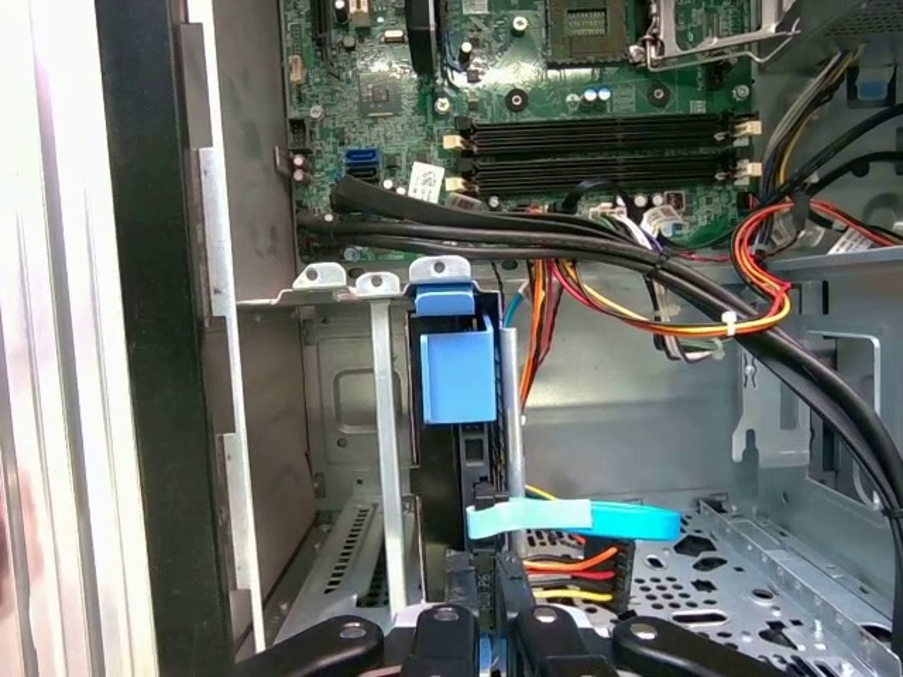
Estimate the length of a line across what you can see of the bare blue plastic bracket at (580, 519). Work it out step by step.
Actual size ~ 6.4 cm
Opposite edges: (467, 519), (679, 519)
Apparent size = 679 - 467 = 212 px
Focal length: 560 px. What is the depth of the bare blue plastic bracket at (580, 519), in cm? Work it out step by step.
Depth = focal length * actual size / apparent size = 560 * 6.4 / 212 = 16.9 cm
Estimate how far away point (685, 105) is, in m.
0.291
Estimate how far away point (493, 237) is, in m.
0.226
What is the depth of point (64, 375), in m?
0.318
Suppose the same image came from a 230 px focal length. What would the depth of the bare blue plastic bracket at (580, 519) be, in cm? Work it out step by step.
Depth = focal length * actual size / apparent size = 230 * 6.4 / 212 = 6.9 cm
